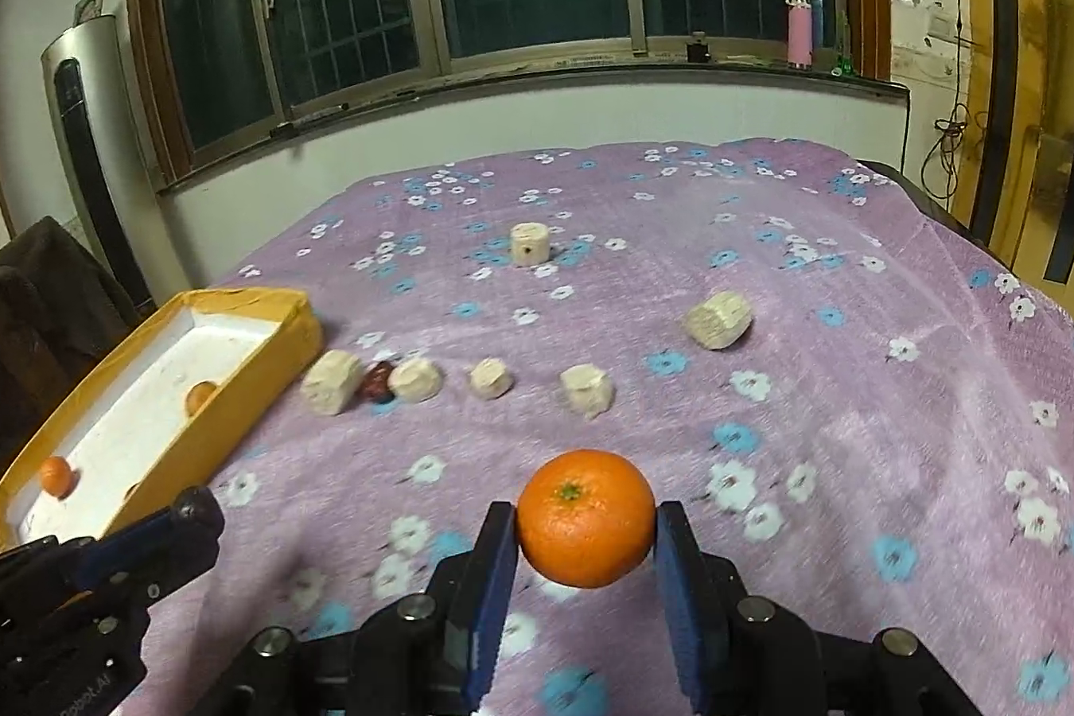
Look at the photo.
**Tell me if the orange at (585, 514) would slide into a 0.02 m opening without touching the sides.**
no

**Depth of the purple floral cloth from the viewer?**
roughly 0.191 m

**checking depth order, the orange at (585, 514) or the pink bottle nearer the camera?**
the orange

